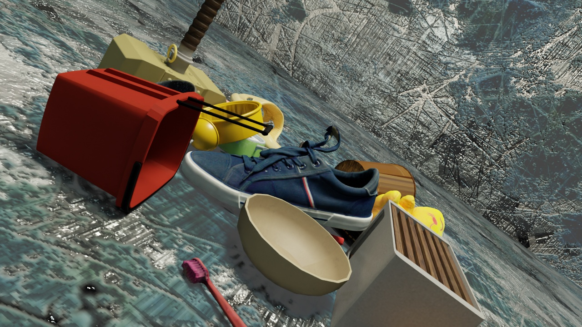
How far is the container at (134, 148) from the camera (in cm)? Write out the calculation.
Edges: (49, 96), (180, 163)
Physical span across the line of sight ≈ 16.0 cm
Apparent span = √((180 − 49)² + (163 − 96)²) = 147 px
Focal length ≈ 420 px
Distance from the camera = focal length × physical span ÷ apparent span = 420 × 16.0 ÷ 147 = 45.7 cm
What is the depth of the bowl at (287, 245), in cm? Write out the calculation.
Edges: (241, 209), (345, 283)
Physical span across the line of sight ≈ 15.4 cm
Apparent span = √((345 − 241)² + (283 − 209)²) = 128 px
Distance from the camera = focal length × physical span ÷ apparent span = 420 × 15.4 ÷ 128 = 50.5 cm
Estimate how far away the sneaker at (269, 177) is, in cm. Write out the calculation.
Edges: (184, 155), (378, 183)
Physical span across the line of sight ≈ 28.4 cm
Apparent span = √((378 − 184)² + (183 − 155)²) = 196 px
Distance from the camera = focal length × physical span ÷ apparent span = 420 × 28.4 ÷ 196 = 60.9 cm
